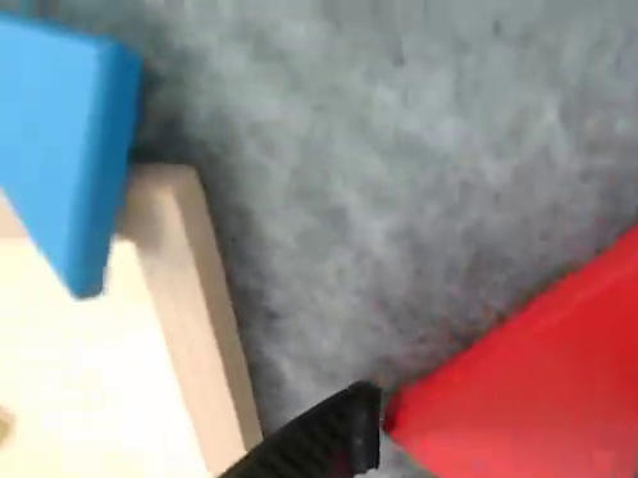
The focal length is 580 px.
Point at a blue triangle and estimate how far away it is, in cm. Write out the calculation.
Location: (63, 135)
Opposite edges: (71, 31), (71, 294)
Span in pixels = 294 − 31 = 263 px
Actual span ≈ 3.6 cm
Depth = focal length × actual span ÷ span in pixels = 580 × 3.6 ÷ 263 = 7.9 cm
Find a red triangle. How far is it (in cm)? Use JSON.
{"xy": [565, 396], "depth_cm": 10.4}
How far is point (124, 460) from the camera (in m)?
0.141
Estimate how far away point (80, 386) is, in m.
0.128
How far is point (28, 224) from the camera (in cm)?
8.4
